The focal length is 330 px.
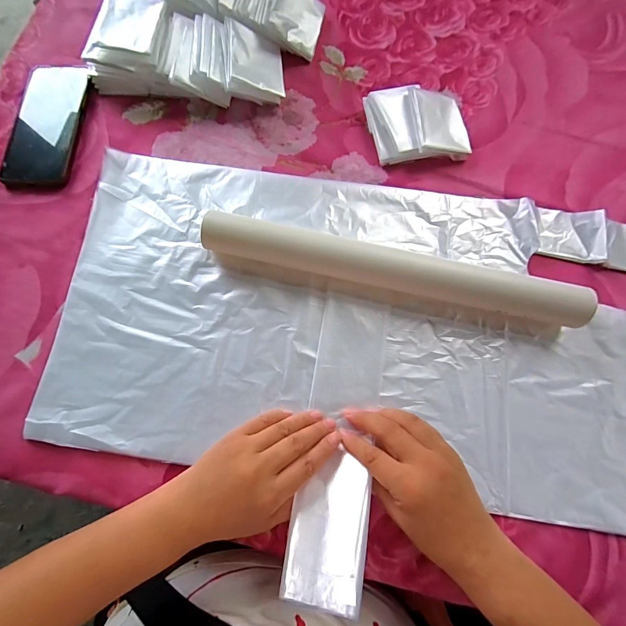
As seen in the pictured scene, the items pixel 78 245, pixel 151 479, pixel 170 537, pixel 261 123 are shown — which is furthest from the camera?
pixel 261 123

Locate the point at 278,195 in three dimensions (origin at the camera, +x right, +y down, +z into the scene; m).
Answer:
(-0.038, -0.127, 0.353)

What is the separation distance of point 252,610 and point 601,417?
346 mm

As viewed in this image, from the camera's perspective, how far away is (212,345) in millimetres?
314

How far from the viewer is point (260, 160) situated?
36.7 cm

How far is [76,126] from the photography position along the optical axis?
365mm

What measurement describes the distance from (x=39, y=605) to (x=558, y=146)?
619 millimetres

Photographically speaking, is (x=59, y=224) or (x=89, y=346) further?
(x=59, y=224)

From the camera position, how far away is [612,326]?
327mm

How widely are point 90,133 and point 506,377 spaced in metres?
0.515

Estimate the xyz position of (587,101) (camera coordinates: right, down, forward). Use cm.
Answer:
(32.4, -25.0, 40.3)

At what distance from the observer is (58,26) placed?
16.26 inches

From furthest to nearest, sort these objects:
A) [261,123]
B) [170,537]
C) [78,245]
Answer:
[261,123], [78,245], [170,537]

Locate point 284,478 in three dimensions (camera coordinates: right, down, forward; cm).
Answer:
(-2.2, 12.5, 24.4)

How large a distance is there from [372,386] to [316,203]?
0.197 m

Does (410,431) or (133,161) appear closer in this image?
(410,431)

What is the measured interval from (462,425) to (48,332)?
0.408 metres

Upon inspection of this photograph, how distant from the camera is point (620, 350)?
0.322m

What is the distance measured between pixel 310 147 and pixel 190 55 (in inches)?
6.41

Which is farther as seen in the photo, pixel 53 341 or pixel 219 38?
pixel 219 38

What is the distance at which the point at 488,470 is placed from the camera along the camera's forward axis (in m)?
0.293

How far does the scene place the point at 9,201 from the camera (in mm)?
347

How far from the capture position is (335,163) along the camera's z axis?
14.56 inches
